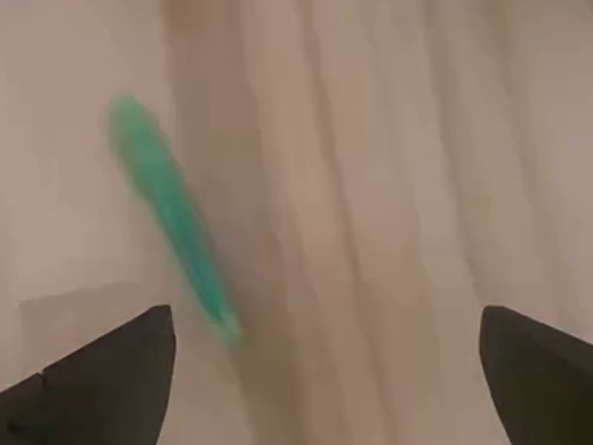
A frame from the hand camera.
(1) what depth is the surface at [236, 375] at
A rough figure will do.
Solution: 7in
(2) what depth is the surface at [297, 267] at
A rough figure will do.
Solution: 7in
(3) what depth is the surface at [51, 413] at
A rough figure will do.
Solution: 2in
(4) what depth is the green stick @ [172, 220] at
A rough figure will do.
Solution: 7in
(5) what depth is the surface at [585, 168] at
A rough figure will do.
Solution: 7in
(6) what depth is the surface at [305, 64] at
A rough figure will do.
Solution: 7in
